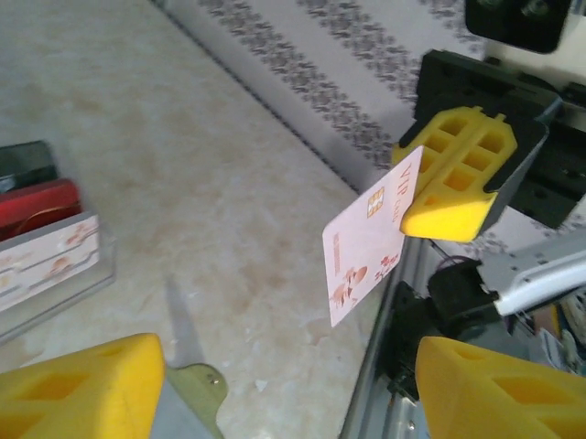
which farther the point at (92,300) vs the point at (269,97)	The point at (269,97)
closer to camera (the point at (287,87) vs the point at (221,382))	The point at (221,382)
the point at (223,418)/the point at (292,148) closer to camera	The point at (223,418)
